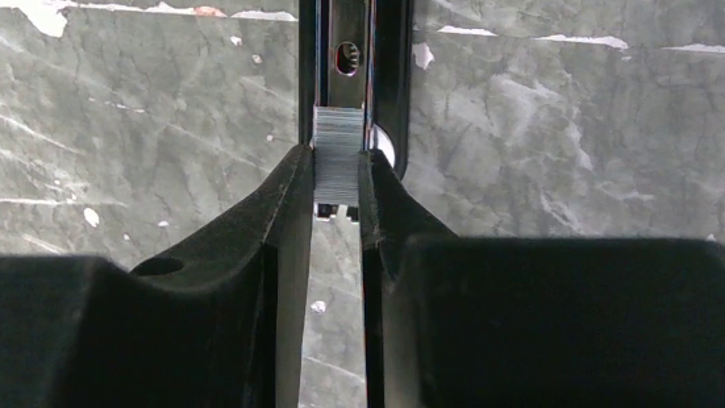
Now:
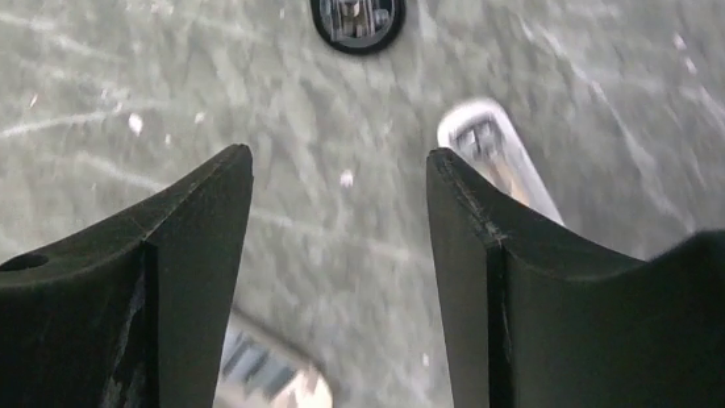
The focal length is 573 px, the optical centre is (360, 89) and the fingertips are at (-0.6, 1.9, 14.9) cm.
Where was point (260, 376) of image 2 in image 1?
out of view
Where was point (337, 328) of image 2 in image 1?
out of view
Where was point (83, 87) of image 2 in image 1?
[33, 171]
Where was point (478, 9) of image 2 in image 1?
[494, 172]
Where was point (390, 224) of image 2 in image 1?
[357, 354]
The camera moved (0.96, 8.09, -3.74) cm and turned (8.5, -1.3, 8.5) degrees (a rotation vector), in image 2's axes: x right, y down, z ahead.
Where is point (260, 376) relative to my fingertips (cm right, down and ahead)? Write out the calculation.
Match in image 1: out of view, so can't triangulate
Estimated depth ≈ 26.7 cm
Right of the camera = (x − centre x) × depth ÷ focal length = (260 − 360) × 26.7 ÷ 573 = -4.7 cm
Down from the camera = (y − centre y) × depth ÷ focal length = (376 − 89) × 26.7 ÷ 573 = 13.4 cm
Offset = (right, down, depth) − fingertips = (-4.7, 13.4, 26.7) − (-0.6, 1.9, 14.9) = (-4.1, 11.5, 11.8) cm
Between the fingers? no
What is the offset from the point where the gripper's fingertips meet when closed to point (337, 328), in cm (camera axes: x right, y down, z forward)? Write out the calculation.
Match in image 1: out of view, so can't triangulate
Estimated depth ≈ 26.7 cm
Right of the camera = (x − centre x) × depth ÷ focal length = (337 − 360) × 26.7 ÷ 573 = -1.1 cm
Down from the camera = (y − centre y) × depth ÷ focal length = (328 − 89) × 26.7 ÷ 573 = 11.1 cm
Offset = (right, down, depth) − fingertips = (-1.1, 11.1, 26.7) − (-0.6, 1.9, 14.9) = (-0.5, 9.2, 11.8) cm
Between the fingers? no
